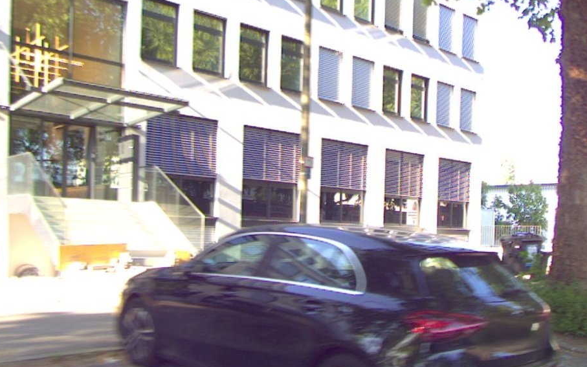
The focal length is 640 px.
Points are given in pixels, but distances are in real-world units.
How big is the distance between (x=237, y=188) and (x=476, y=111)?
14428mm

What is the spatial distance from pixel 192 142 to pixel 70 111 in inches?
242

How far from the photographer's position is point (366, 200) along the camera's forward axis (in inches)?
1007

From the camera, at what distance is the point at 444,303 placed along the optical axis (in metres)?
3.87

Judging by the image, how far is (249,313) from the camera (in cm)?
472

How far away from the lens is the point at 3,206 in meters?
16.4

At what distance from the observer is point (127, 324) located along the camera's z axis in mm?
6179

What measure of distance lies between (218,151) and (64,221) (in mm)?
7089

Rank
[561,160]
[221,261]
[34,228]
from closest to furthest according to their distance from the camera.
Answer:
[221,261], [561,160], [34,228]

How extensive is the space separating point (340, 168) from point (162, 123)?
7868 millimetres

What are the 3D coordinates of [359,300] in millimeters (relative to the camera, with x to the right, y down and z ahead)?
(418, 715, 4038)

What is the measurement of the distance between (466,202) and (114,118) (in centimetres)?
1792

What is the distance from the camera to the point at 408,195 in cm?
2745

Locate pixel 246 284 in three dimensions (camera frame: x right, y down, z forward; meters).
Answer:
(-0.36, 0.74, 4.84)

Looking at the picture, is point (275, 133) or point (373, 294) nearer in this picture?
point (373, 294)

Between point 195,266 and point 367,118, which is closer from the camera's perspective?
point 195,266

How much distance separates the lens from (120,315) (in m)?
6.30

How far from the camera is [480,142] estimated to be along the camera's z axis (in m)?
30.7

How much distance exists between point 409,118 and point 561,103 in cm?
1819

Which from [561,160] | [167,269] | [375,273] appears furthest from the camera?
[561,160]

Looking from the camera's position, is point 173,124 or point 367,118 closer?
point 173,124

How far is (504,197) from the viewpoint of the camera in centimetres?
4423

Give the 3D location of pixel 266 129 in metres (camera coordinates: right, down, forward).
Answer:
(-0.93, -1.80, 22.65)
